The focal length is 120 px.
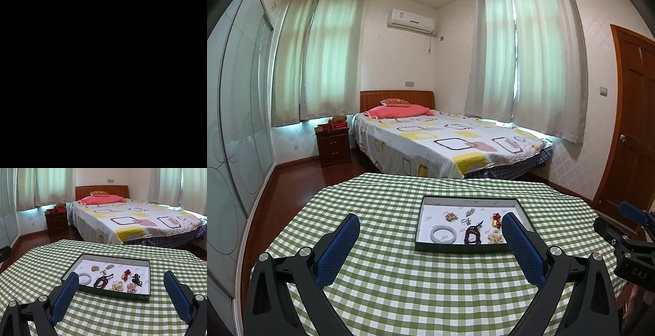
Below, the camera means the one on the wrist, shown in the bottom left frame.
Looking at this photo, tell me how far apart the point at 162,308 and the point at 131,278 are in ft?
0.610

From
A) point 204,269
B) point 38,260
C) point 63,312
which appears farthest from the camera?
point 38,260

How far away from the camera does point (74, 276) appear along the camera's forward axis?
112mm

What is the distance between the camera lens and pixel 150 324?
0.286 meters

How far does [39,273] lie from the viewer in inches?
20.81

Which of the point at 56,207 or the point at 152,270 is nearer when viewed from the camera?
the point at 152,270

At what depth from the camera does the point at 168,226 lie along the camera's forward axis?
997 millimetres

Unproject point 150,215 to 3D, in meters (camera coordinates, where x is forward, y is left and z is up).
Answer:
(1.211, -0.505, 0.396)

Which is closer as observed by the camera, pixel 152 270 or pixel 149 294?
pixel 149 294

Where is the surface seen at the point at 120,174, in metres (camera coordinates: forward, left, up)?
(2.631, -0.388, 1.988)

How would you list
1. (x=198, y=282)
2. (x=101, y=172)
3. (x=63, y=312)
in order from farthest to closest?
(x=101, y=172), (x=198, y=282), (x=63, y=312)

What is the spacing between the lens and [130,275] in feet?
1.618

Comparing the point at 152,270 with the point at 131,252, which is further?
the point at 131,252

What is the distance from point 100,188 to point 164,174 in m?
1.517

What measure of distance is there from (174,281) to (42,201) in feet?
8.803

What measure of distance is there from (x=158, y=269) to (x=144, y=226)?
0.461 metres

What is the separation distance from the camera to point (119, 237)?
79.2 centimetres

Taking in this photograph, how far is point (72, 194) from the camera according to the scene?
7.681 ft

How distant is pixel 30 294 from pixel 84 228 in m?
1.224

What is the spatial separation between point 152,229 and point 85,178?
7.565 ft

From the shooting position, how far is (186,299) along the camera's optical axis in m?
0.068

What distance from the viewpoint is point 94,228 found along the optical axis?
112.7 cm

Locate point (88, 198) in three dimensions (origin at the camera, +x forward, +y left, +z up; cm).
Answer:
(227.2, 32.4, 106.4)
